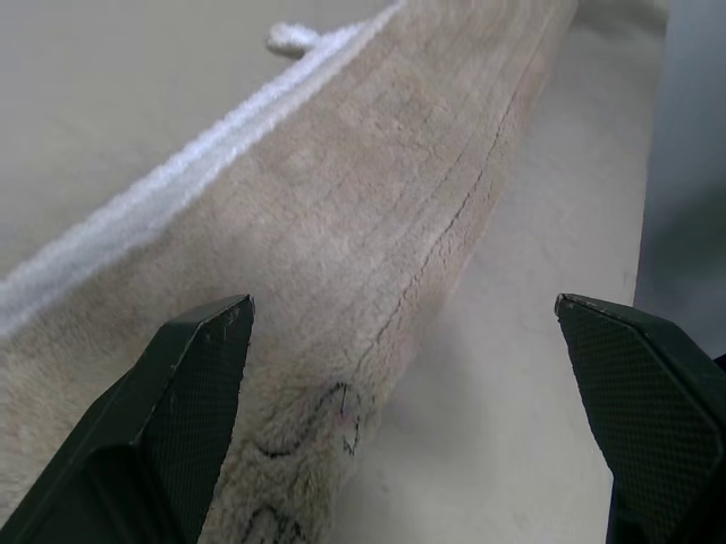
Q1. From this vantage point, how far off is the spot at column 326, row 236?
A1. That's 6.1 in.

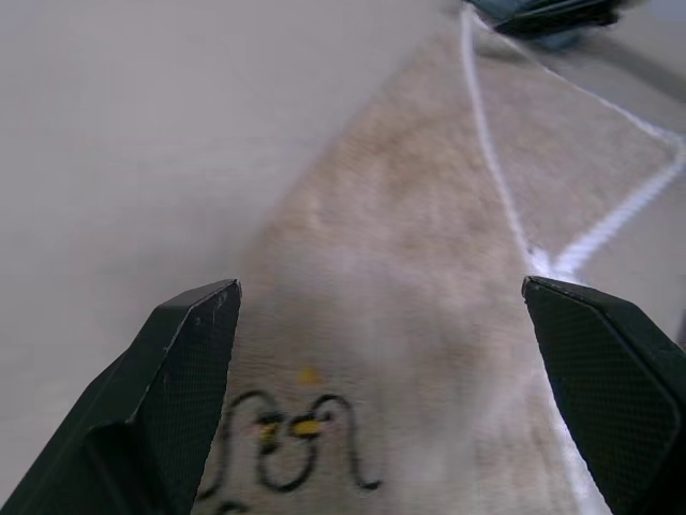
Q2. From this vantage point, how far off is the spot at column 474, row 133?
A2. That's 10.0 in.

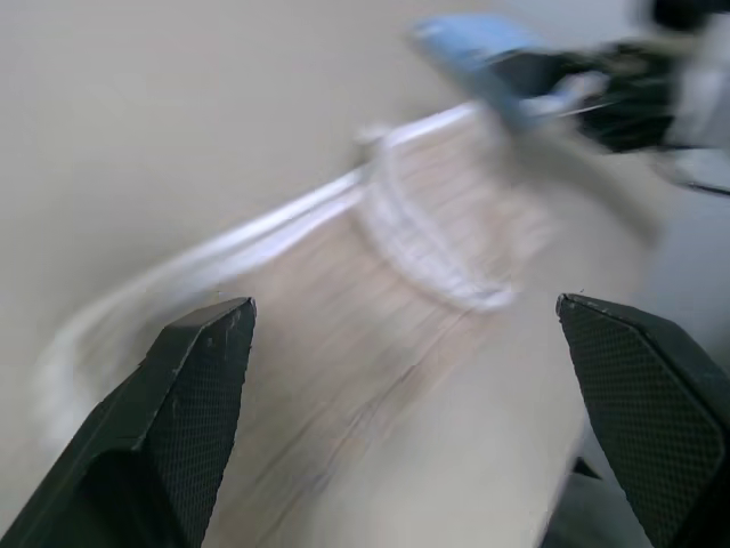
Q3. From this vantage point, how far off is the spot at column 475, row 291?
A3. That's 10.1 in.

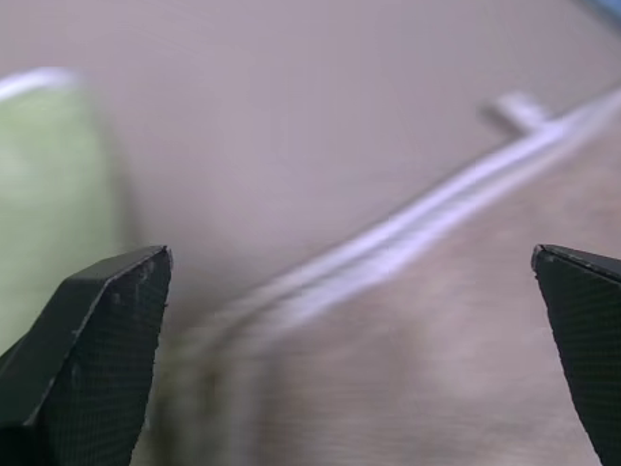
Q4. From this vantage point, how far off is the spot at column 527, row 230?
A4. That's 10.0 in.

